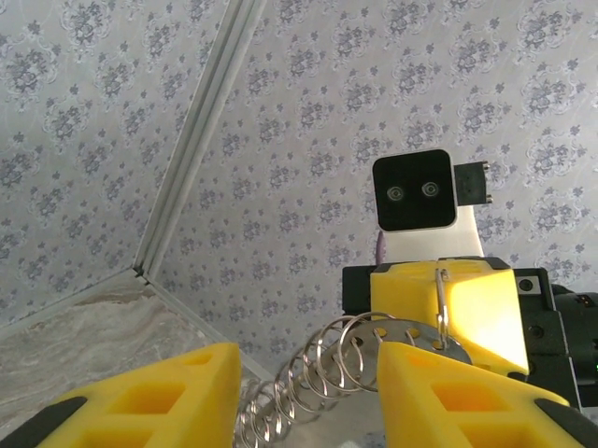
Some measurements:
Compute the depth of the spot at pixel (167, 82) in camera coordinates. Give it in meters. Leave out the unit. 0.591
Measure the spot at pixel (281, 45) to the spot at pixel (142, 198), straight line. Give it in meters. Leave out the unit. 0.392
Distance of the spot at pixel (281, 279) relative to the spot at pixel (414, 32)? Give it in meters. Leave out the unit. 0.497
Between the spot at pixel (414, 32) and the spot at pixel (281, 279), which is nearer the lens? spot at pixel (414, 32)
